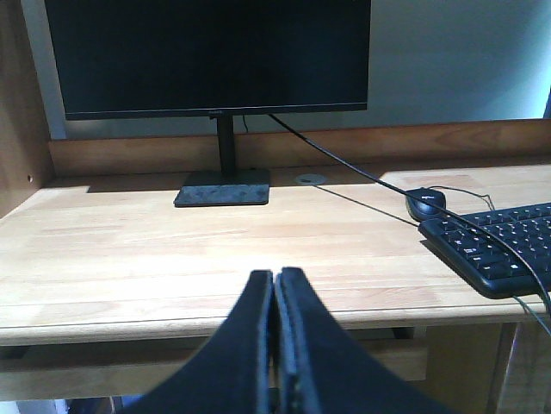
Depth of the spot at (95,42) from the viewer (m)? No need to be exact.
About 0.72 m from the camera.

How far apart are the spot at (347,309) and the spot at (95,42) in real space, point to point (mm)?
Straight line: 593 mm.

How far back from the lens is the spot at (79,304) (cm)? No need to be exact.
Close to 51 cm.

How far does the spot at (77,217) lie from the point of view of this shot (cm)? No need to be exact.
74 cm from the camera.

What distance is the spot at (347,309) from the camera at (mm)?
The spot at (347,309) sits about 490 mm away.

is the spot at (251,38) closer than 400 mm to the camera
no

